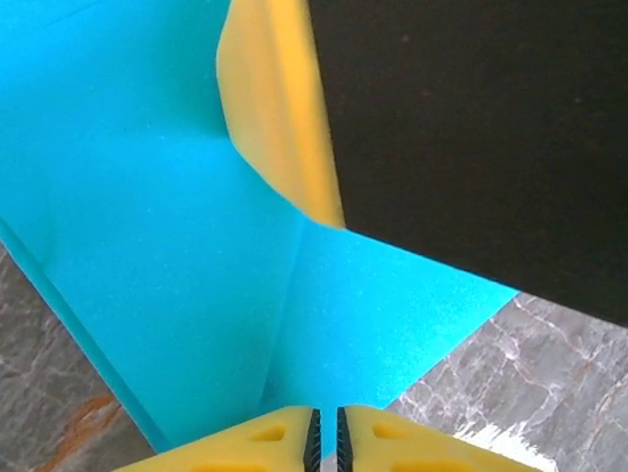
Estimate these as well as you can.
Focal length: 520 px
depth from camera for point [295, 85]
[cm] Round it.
Approx. 6 cm

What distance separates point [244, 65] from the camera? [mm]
Approx. 72 mm

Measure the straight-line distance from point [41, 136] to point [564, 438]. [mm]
Approx. 142 mm

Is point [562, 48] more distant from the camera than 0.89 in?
Yep

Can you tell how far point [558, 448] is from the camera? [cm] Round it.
Approx. 14 cm

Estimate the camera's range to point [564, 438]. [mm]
Approx. 138 mm

